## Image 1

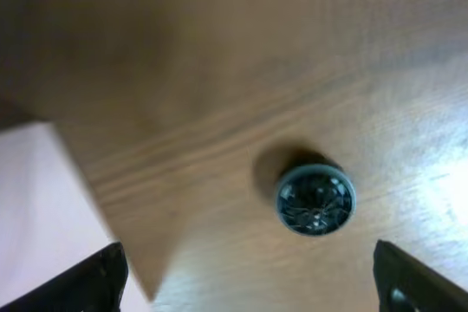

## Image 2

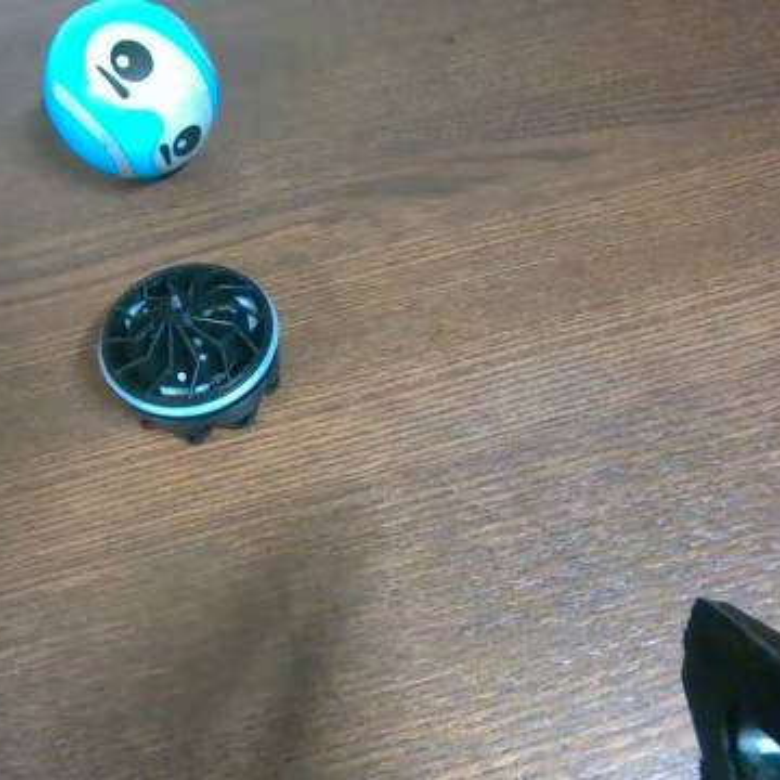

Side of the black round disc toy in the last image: left.
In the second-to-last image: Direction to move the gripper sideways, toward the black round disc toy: right.
